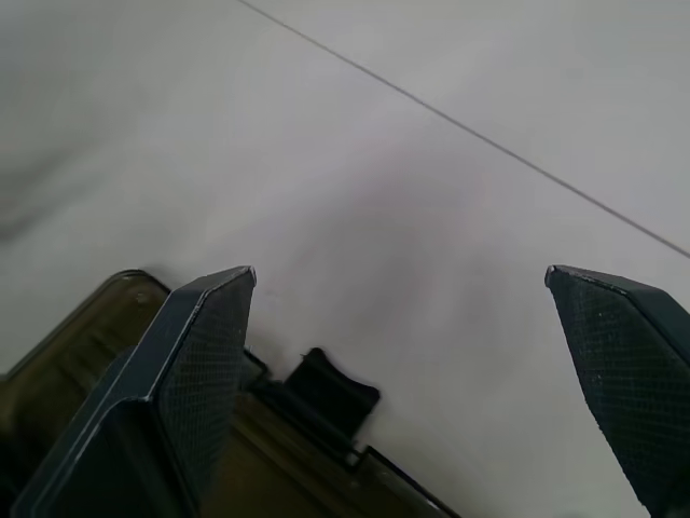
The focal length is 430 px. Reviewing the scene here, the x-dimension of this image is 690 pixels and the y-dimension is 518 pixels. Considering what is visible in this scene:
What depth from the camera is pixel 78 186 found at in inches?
9.17

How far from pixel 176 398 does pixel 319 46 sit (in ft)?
0.93

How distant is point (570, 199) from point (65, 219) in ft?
0.87

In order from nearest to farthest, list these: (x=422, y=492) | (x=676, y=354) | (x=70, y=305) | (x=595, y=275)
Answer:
(x=676, y=354)
(x=595, y=275)
(x=422, y=492)
(x=70, y=305)

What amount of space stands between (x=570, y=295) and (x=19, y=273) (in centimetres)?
23.7

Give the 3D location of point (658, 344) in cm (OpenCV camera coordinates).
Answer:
(5.0, 1.3, 6.5)

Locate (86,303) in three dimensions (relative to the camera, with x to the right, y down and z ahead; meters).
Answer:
(-0.113, 0.020, 0.188)

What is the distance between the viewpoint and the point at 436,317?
0.594ft

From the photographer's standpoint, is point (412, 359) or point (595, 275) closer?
point (595, 275)

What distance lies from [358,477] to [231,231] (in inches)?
4.95

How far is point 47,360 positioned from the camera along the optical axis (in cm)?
17.6

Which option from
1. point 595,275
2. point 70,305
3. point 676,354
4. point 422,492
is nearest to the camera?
point 676,354

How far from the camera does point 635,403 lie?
0.232ft

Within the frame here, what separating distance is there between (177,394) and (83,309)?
153mm

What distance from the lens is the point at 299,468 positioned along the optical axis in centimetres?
15.4

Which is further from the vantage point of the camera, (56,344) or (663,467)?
(56,344)

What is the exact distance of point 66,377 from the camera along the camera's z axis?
173mm

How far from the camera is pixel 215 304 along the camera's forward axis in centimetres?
7.8

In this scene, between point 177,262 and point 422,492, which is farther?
point 177,262

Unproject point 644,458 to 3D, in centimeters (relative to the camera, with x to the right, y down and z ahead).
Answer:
(5.0, 3.3, 6.9)

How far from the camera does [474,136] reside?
24.3cm

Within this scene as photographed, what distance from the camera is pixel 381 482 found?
15.1 cm

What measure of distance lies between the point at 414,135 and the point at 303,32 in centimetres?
12.3
